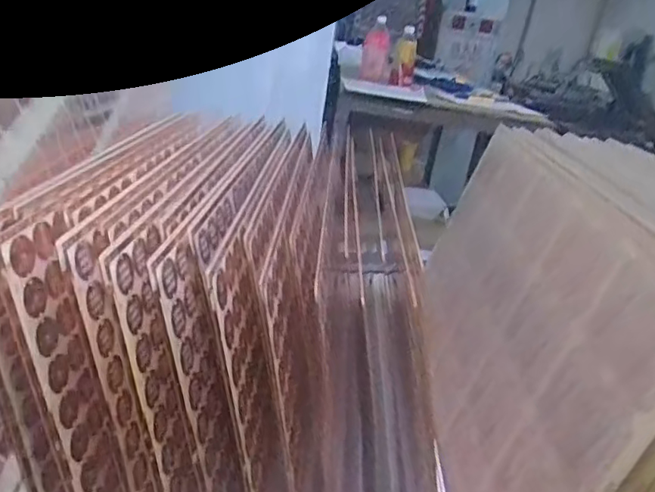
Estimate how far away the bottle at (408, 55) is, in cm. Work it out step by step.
Endpoints: (407, 25), (406, 84)
Physical size ≈ 18.4 cm
Size in the image = sqrt((407 - 406)^2 + (84 - 25)^2) = 59 px
Focal length ≈ 580 px
Depth = focal length * physical size / size in the image = 580 * 18.4 / 59 = 180.9 cm
